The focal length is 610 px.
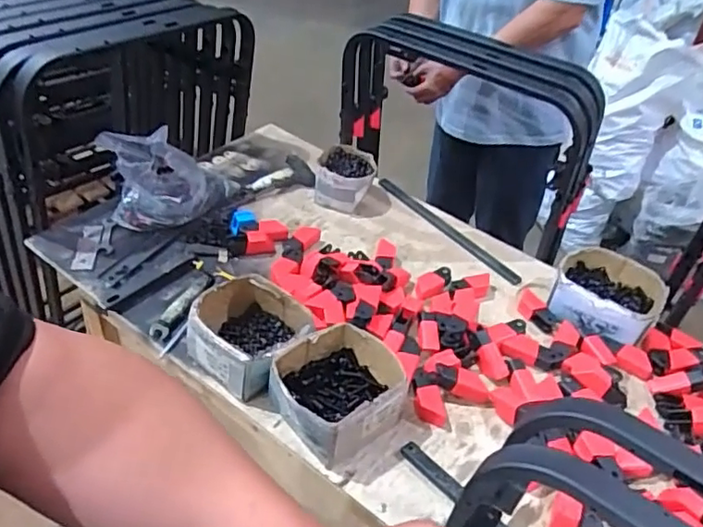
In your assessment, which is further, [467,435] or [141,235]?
[141,235]

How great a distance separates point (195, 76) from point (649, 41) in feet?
5.804

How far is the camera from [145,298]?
0.997 metres

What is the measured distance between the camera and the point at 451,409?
2.896 feet

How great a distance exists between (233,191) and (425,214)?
404 millimetres

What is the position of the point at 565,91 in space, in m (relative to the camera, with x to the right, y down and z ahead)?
(0.387, -0.310, 1.095)

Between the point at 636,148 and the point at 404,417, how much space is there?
202.1 cm

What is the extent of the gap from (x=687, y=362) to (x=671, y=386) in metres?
0.084

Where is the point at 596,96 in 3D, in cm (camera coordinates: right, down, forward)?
(43.5, -29.7, 107.6)

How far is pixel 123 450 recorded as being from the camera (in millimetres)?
339

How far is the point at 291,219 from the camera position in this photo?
1.210m

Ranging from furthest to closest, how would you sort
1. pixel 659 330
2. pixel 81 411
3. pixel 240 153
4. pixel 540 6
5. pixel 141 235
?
pixel 240 153 > pixel 540 6 > pixel 141 235 > pixel 659 330 > pixel 81 411

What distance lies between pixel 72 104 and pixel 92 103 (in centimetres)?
10.6

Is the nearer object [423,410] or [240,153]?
[423,410]

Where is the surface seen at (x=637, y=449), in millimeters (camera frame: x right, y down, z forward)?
(224, 146, 473)

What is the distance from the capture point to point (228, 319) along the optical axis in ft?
3.119

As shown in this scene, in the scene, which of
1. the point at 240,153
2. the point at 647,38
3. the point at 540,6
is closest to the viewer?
the point at 540,6

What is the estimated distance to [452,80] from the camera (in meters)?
1.412

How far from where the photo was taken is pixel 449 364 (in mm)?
905

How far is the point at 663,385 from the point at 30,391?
2.926 ft

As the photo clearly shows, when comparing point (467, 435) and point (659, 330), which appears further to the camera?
point (659, 330)

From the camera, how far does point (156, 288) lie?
101.4cm

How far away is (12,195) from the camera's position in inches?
43.34
